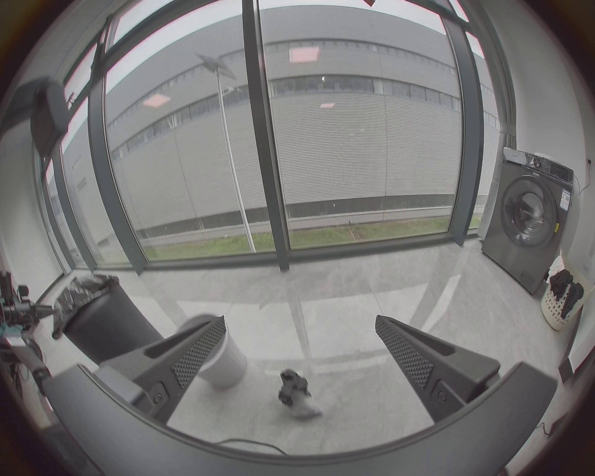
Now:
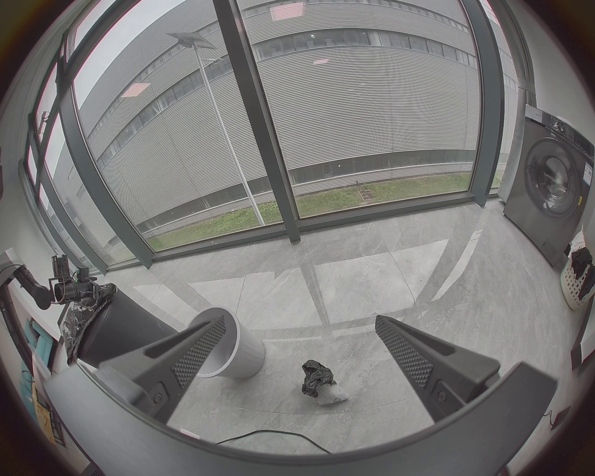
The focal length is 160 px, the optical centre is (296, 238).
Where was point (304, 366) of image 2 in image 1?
[282, 375]
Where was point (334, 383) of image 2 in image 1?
[308, 394]
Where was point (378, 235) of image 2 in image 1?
[360, 269]
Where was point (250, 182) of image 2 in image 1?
[247, 211]
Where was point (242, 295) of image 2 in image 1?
[229, 312]
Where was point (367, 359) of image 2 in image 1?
[342, 377]
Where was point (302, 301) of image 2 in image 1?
[285, 323]
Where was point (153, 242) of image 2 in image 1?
[148, 251]
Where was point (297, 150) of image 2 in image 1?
[296, 186]
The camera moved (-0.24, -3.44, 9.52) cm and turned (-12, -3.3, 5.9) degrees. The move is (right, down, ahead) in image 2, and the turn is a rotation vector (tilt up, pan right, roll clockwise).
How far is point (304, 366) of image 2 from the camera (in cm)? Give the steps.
Same point in image 1: (282, 375)
Lens distortion: too large to triangulate
Depth by eye ≈ 37.8 cm
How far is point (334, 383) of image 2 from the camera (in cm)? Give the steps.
Same point in image 1: (308, 394)
Lens distortion: too large to triangulate
Depth by eye ≈ 37.0 cm
